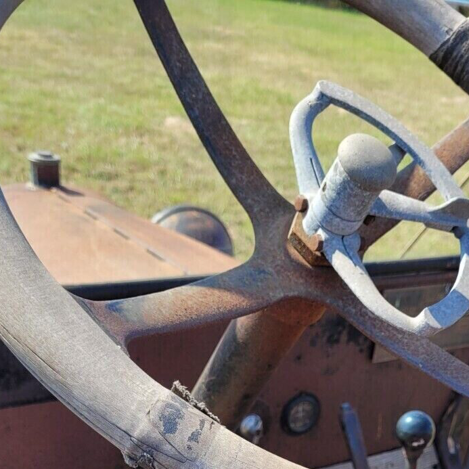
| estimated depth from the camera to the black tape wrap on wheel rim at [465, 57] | 79 centimetres. |
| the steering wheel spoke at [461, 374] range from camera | 69 centimetres. |
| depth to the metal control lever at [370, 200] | 64 centimetres. |
